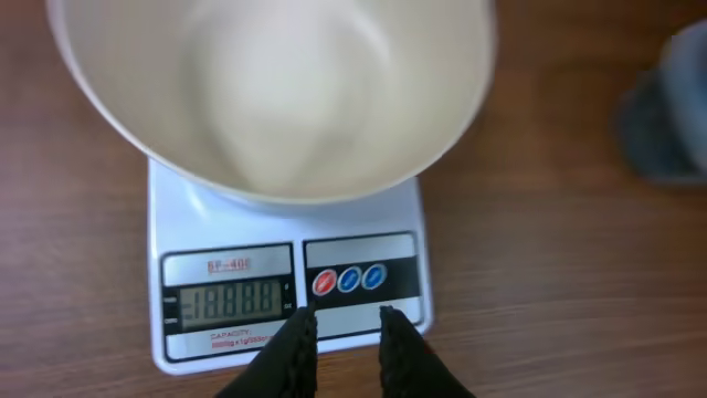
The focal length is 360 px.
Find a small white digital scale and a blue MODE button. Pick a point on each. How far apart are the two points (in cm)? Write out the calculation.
Small white digital scale: at (249, 260), depth ~ 19.3 cm
Blue MODE button: at (377, 272), depth ~ 20.7 cm
Difference in the image plane ~ 7.0 cm
Depth difference = 20.7 - 19.3 = 1.4 cm
Total distance = sqrt(difference in the image plane**2 + depth difference**2) = sqrt(7.0**2 + 1.4**2) = 7.1 cm
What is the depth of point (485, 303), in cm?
23.9
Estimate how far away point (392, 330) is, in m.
0.082
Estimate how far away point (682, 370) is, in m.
0.259
